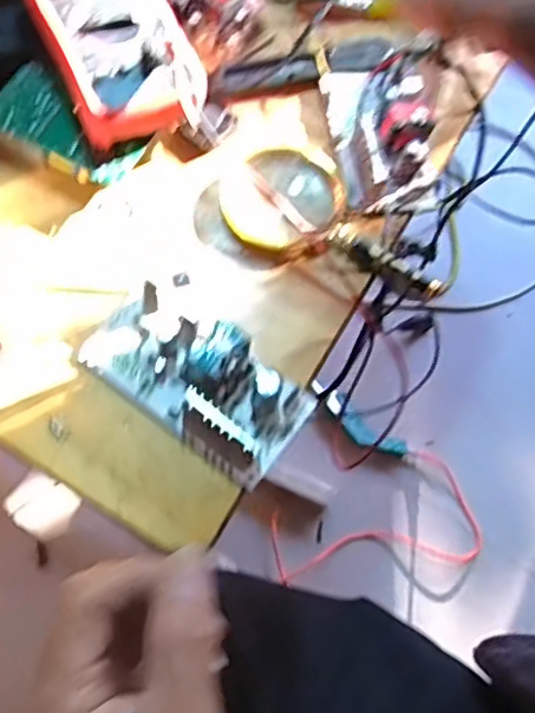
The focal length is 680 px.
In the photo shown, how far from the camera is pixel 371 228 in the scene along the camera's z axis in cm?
50.4

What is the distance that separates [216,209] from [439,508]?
64.1cm

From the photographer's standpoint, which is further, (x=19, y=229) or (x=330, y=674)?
(x=330, y=674)

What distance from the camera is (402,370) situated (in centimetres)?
105.7

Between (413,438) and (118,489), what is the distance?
670 millimetres

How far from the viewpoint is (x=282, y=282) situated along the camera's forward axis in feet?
1.581

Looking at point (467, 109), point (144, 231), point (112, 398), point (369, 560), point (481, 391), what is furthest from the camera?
point (481, 391)

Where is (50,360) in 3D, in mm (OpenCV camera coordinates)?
(-147, 3, 449)

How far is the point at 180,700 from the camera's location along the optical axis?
0.239 m

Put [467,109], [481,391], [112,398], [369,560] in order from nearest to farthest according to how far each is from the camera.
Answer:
[112,398] < [467,109] < [369,560] < [481,391]

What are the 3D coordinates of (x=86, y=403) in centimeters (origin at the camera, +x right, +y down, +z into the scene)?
(-11.9, 3.1, 44.2)

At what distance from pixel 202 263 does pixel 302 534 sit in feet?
1.865

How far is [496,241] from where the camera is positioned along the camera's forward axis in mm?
1131

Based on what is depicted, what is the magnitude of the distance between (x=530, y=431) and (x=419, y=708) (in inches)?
23.18

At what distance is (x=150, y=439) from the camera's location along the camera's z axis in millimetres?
435

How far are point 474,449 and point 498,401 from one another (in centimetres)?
8.3

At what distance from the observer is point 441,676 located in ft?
1.909

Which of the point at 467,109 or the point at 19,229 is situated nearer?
the point at 19,229

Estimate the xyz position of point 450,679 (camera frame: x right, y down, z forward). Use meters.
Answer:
(0.147, 0.263, 0.581)

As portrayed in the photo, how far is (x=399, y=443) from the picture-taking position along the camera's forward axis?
1.002 meters

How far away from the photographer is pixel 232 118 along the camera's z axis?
1.740 feet

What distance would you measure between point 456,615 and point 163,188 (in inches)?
28.22
